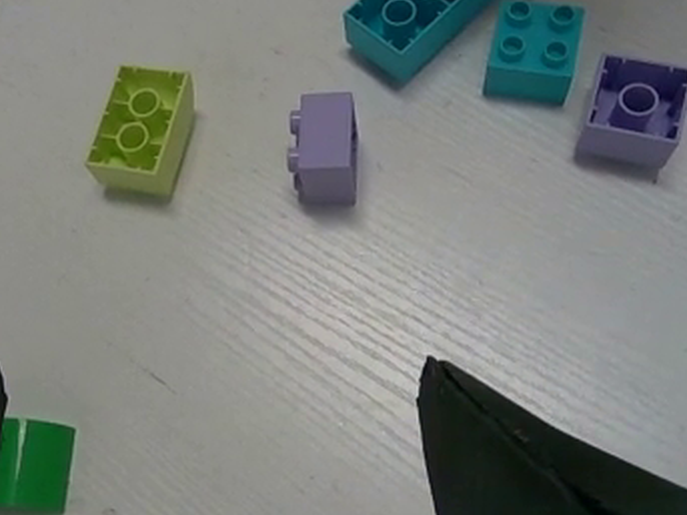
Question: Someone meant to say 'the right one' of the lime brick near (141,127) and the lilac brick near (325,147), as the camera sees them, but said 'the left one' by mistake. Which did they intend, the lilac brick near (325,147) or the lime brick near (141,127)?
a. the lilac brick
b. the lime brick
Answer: a. the lilac brick

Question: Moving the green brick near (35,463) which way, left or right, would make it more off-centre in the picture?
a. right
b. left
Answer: b. left

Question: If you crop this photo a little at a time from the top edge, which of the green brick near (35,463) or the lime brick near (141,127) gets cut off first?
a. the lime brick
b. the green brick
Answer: a. the lime brick

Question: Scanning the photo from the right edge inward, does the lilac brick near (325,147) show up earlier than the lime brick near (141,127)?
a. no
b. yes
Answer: b. yes

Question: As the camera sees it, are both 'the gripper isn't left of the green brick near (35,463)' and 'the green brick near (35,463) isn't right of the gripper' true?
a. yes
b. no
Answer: a. yes

